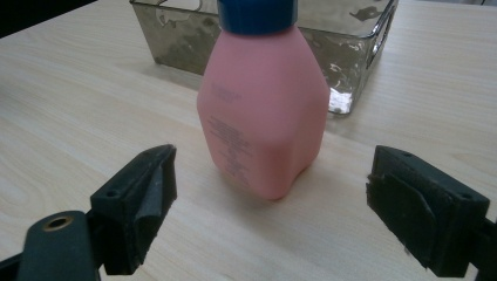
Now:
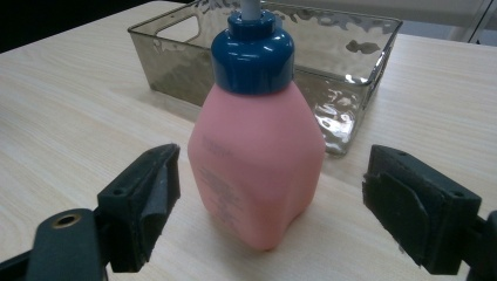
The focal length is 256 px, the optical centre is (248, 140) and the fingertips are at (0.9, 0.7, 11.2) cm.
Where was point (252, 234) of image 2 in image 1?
[261, 182]
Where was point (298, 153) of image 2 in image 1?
[303, 97]
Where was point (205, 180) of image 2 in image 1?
[215, 132]
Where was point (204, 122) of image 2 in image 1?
[212, 70]
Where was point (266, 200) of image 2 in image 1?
[274, 143]
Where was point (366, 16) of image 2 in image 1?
out of view
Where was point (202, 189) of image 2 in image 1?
[211, 142]
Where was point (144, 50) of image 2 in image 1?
[148, 22]
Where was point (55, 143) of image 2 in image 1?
[66, 116]
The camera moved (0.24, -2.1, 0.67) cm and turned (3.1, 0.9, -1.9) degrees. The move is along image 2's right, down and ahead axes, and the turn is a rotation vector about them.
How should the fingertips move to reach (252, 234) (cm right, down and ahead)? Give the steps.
Same point in image 1: (261, 182)
Lens distortion: small
Without the rotation = (261, 182) rotated by (-3.1, -0.9, 1.9) degrees = (255, 197)
Parallax in y = 197 - 234 = -37 px
Pixels from centre = 197 - 140 = 57 px
Depth = (focal length * move down - pixels from centre * move ahead) / parallax = (256 * (-2.1) - 57 * 0.67) / (-37) = (-537.6 - 38.19) / (-37) = -575.79 / (-37) = 15.6 cm
Right of the camera = (x - centre x) * depth / focal length = (252 - 248) * 15.6 / 256 = 0.2 cm
Down from the camera = (y - centre y) * depth / focal length = (234 - 140) * 15.6 / 256 = 5.7 cm
From the fingertips = (right, down, depth) - fingertips = (0.2, 5.7, 15.6) - (0.9, 0.7, 11.2) = (-0.7, 5.0, 4.4) cm
Between the fingers? no
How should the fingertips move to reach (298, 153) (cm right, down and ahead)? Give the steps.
Same point in image 1: (303, 97)
Lens distortion: small
Without the rotation = (303, 97) rotated by (-3.1, -0.9, 1.9) degrees = (300, 113)
Parallax in y = 113 - 153 = -40 px
Pixels from centre = 113 - 140 = -27 px
Depth = (focal length * move down - pixels from centre * move ahead) / parallax = (256 * (-2.1) - (-27) * 0.67) / (-40) = (-537.6 - (-18.09)) / (-40) = -519.51 / (-40) = 13.0 cm
Right of the camera = (x - centre x) * depth / focal length = (298 - 248) * 13.0 / 256 = 2.5 cm
Down from the camera = (y - centre y) * depth / focal length = (153 - 140) * 13.0 / 256 = 0.7 cm
From the fingertips = (right, down, depth) - fingertips = (2.5, 0.7, 13.0) - (0.9, 0.7, 11.2) = (1.6, 0.0, 1.8) cm
Between the fingers? no
